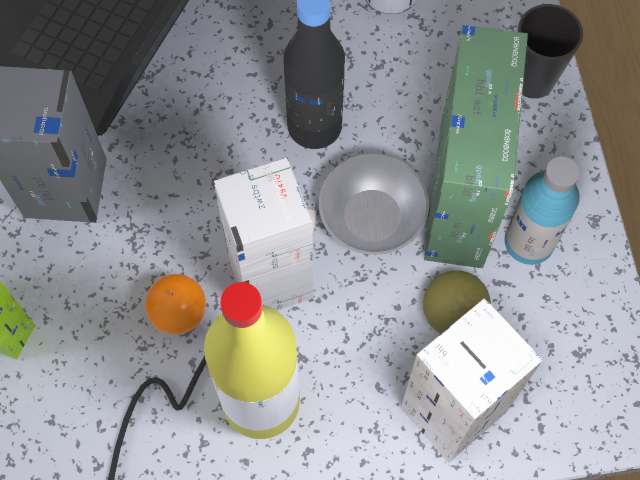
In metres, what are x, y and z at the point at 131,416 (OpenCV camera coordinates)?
(-0.184, 0.173, 1.063)

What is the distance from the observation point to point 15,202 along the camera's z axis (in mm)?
1105

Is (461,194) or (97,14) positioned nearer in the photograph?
(461,194)

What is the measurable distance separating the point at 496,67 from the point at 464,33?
1.79 inches

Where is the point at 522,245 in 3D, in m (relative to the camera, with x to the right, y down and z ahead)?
(0.203, 0.005, 1.088)

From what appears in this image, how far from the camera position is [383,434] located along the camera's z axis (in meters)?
1.06

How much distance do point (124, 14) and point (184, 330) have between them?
38.7 cm

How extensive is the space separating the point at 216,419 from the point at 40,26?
0.49 meters

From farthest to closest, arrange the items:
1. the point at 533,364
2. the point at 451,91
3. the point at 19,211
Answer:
the point at 19,211 → the point at 451,91 → the point at 533,364

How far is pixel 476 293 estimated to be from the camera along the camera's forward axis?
1.04 meters

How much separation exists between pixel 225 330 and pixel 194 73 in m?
0.45

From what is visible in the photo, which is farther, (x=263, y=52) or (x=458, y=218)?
(x=263, y=52)

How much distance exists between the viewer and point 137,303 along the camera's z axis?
1.11m

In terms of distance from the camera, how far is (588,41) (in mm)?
2187

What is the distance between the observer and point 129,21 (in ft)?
4.00

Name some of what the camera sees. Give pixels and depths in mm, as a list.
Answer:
- bottle [253,363]: 858 mm

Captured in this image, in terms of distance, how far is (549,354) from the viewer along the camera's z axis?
42.80 inches

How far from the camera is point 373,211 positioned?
1.14 metres
